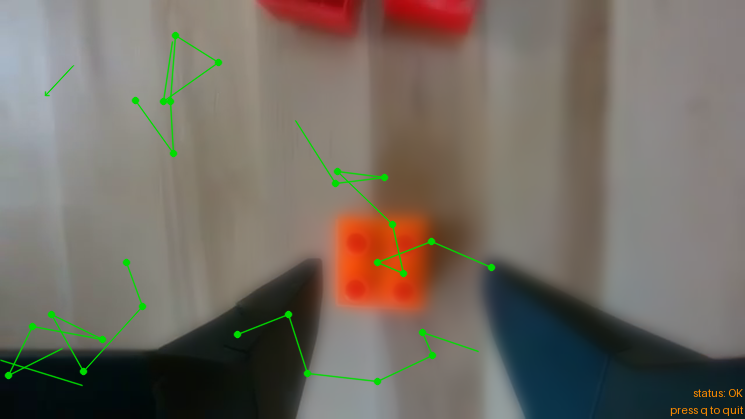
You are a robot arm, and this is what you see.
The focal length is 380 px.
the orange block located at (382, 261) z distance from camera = 129 mm
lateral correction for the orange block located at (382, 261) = Left by 8 mm
